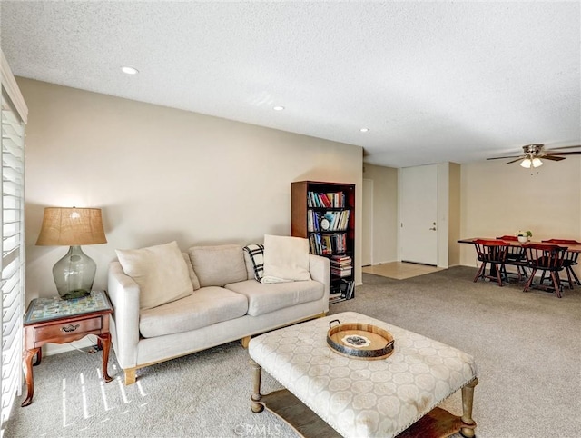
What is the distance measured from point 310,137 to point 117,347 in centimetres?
337

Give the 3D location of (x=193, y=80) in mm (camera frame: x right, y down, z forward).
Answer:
(-794, -1137, 2545)

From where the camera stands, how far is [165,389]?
213 cm

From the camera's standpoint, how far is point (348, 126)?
12.7ft

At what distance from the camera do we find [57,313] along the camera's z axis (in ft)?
7.02

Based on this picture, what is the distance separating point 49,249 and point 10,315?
35.0 inches

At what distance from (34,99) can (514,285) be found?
6631 mm

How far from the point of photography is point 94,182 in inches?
110

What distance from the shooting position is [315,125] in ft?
12.7

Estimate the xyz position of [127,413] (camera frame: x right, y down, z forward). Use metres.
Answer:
(-0.99, 1.18, 1.88)

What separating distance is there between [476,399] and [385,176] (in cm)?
559

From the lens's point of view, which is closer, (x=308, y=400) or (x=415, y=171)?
(x=308, y=400)

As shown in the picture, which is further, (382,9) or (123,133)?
(123,133)

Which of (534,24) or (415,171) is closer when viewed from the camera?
(534,24)

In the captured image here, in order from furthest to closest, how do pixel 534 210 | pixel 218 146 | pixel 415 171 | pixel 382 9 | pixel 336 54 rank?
pixel 415 171 → pixel 534 210 → pixel 218 146 → pixel 336 54 → pixel 382 9

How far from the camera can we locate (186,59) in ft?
7.20

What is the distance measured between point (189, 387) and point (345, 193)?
3.25 metres

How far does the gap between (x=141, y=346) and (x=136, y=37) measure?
205cm

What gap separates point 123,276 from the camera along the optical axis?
2373 millimetres

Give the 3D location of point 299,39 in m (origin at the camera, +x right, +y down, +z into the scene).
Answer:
(0.05, -1.11, 1.93)

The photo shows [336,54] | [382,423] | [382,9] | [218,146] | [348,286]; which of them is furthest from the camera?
[348,286]

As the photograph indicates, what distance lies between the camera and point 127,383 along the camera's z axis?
85.5 inches

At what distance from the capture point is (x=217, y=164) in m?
3.54
